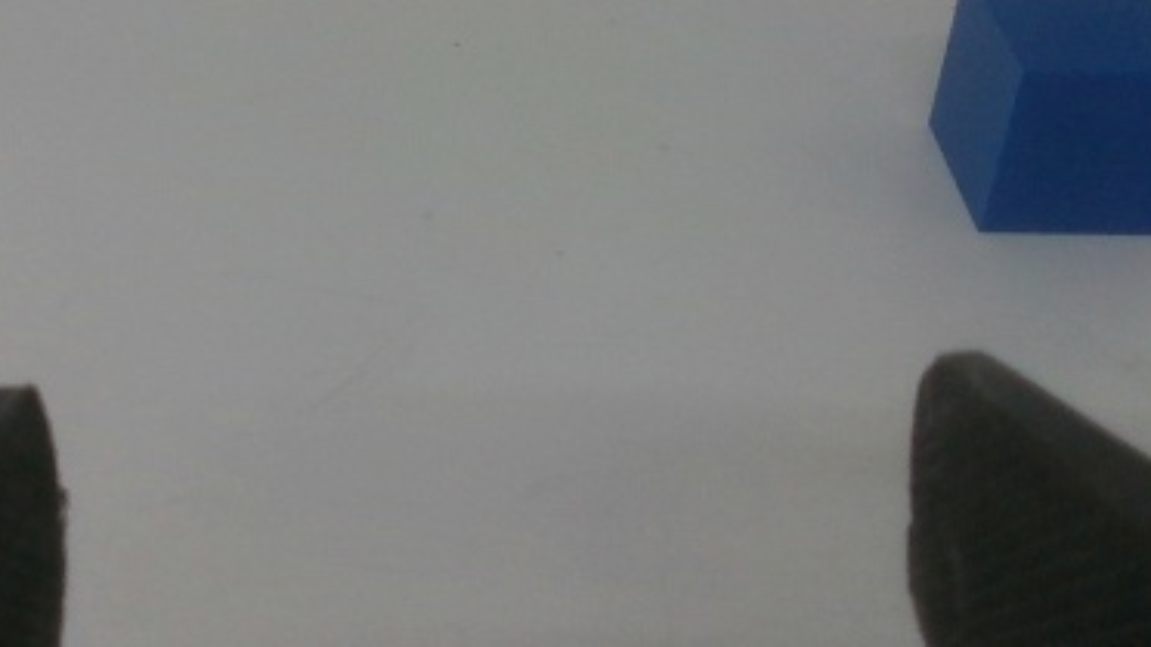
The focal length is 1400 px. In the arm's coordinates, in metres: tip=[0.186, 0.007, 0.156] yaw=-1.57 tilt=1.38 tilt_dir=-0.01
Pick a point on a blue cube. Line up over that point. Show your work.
Blue cube: at (1081, 69)
Where the gripper would land: below the image
Gap right in the image ≈ 0.146 m
Gap up in the image ≈ 0.198 m
Image right, in the arm's axes = (cos(yaw), sin(yaw)) = (cos(-1.57), sin(-1.57)) = (0.001, -1.000)
Image up, in the arm's axes = (-sin(yaw), cos(yaw)) = (1.000, 0.001)
Move = gap right · image right + gap up · image up = 0.146 · (0.001, -1.000) + 0.198 · (1.000, 0.001) = (0.198, -0.146) m
Target = tip + move = (0.186, 0.007) + (0.198, -0.146) = (0.384, -0.139) m
Distance to move = √(0.198² + (-0.146)²) = 0.246 m
Already lined up (within 0.02 m)? 0.246 ≥ 0.02, so no
